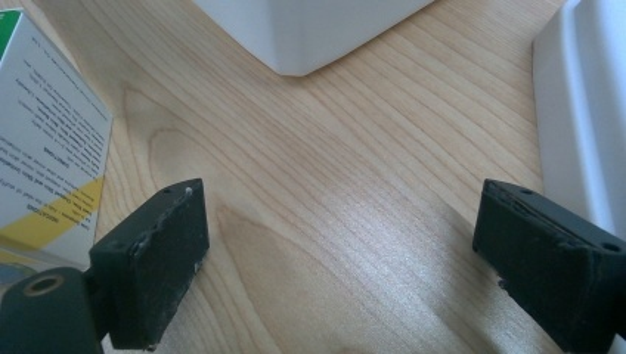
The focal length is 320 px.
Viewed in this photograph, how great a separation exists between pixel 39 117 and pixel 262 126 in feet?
0.22

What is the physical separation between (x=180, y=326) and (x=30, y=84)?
7.8cm

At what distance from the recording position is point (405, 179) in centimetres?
11.4

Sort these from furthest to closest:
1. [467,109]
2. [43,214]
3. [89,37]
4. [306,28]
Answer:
[89,37] → [467,109] → [306,28] → [43,214]

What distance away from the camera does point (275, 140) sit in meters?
0.12

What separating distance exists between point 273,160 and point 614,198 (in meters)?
0.10

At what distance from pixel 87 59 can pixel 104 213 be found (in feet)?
0.26

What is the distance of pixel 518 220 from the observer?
0.234ft

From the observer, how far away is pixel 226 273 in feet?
0.33

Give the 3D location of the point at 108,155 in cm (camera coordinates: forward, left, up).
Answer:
(11.9, 7.6, 0.8)

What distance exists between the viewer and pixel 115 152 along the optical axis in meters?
0.12

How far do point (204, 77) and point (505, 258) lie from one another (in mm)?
127

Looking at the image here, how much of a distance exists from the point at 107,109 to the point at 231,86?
0.158 feet

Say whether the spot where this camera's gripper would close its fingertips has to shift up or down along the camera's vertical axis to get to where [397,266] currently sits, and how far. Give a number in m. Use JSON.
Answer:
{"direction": "down", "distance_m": 0.021}

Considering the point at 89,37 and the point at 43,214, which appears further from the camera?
the point at 89,37

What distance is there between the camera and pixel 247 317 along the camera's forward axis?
9.3 cm

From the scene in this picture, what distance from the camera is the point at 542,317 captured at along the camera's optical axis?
0.221 ft

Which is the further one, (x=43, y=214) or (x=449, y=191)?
(x=449, y=191)

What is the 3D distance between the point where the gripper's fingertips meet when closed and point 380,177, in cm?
1.6

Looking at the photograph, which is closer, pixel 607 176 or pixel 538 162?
pixel 607 176

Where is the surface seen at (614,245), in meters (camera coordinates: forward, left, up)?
(0.058, -0.055, -0.013)

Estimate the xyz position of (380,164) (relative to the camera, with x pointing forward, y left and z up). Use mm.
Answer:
(117, -25, 4)

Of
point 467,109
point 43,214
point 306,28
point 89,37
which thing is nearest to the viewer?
point 43,214

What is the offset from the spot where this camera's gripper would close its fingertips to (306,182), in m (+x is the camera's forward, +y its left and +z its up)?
(0.001, 0.011, 0.005)

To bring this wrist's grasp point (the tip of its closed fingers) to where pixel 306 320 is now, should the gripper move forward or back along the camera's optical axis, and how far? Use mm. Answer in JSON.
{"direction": "back", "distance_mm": 20}

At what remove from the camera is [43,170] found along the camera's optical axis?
87mm

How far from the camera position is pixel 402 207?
109 millimetres
